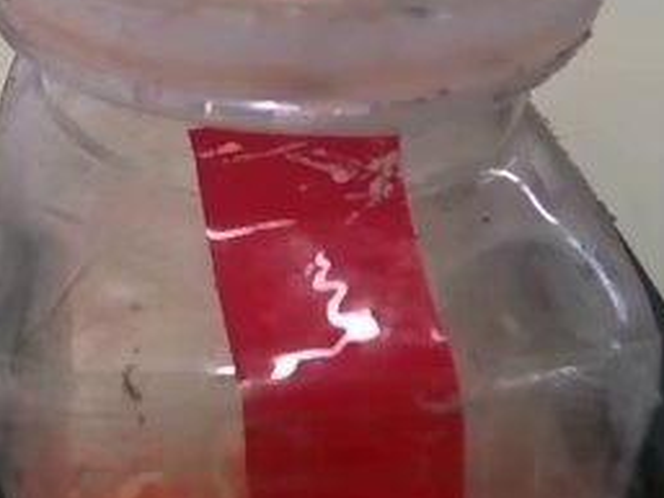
- Tell me how far it is between pixel (324,251) and pixel (642,496). Use millimeters. Leave out the unit.
= 24
- Measure the straight-line distance from pixel (507,94) to pixel (360,205). Use millimeters. Leave out the unit.
= 13
- In this photo, does pixel (507,94) lie less than 30 mm from the point the shot was taken from?
= no
- Depth of pixel (642,496) from the viewer? Use millimeters. Leave out the unit.
= 67
